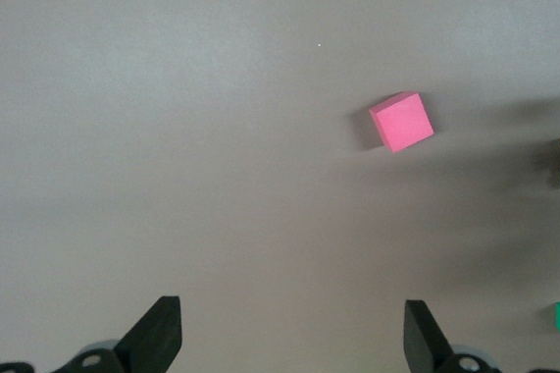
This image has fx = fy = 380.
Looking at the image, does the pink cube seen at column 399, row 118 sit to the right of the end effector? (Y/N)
Y.
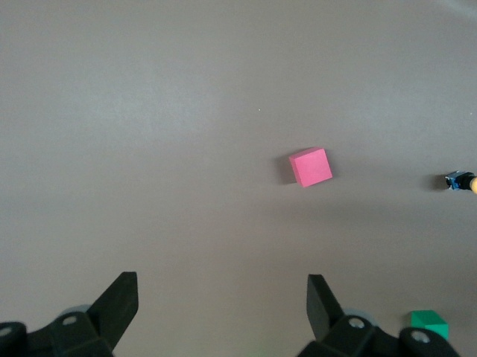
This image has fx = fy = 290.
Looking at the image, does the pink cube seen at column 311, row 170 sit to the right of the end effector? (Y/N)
Y.
